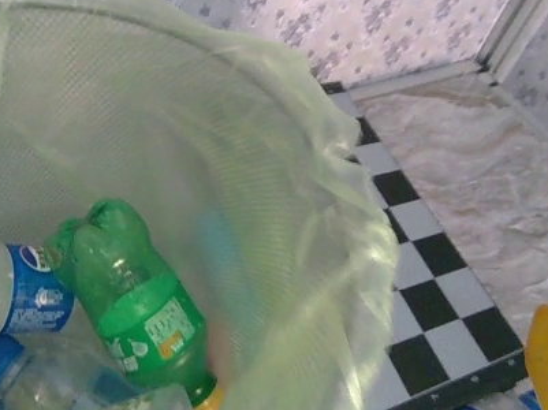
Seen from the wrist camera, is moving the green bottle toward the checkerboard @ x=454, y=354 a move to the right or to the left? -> Right.
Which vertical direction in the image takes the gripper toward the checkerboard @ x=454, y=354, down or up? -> Down.
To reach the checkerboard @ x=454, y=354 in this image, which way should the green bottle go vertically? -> Down.
